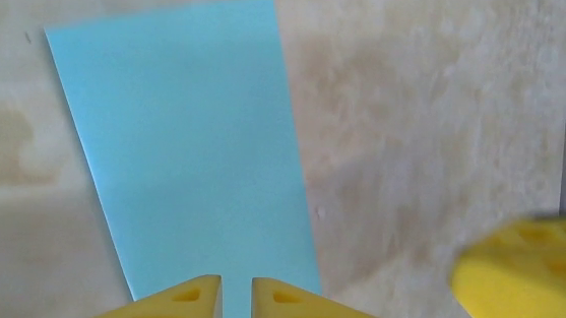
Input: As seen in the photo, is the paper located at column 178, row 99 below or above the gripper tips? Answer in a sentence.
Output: In the photo, the paper located at column 178, row 99 is above the gripper tips.
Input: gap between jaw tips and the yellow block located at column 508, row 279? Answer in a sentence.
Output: I estimate 8.4 cm.
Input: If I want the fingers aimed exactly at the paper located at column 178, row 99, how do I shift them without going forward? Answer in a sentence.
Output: Correction is 2.3 cm left and 2.3 cm up.
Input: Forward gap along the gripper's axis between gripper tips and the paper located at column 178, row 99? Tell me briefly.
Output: 7.6 cm forward.
